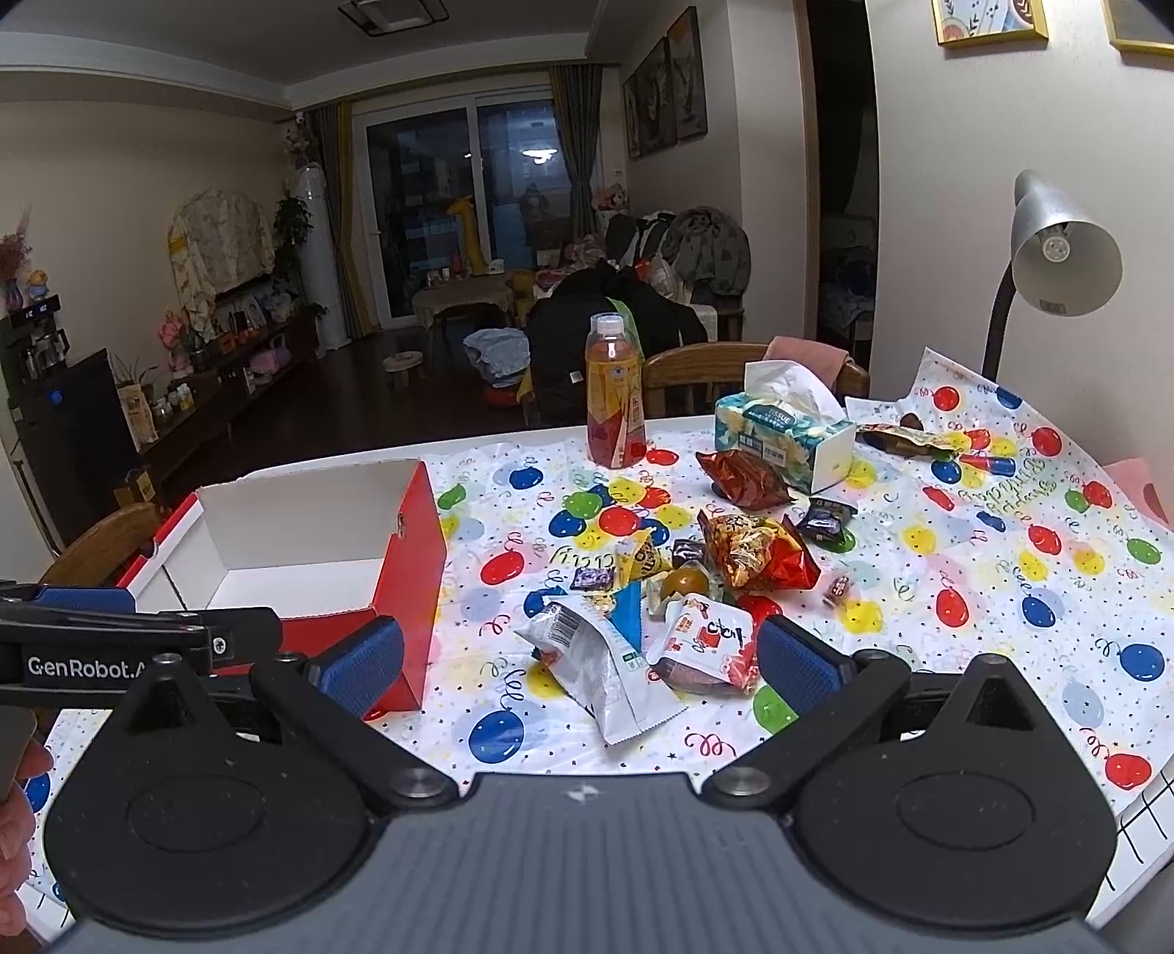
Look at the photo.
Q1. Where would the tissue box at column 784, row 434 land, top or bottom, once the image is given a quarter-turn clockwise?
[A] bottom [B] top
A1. A

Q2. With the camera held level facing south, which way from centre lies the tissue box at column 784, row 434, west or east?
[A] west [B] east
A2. A

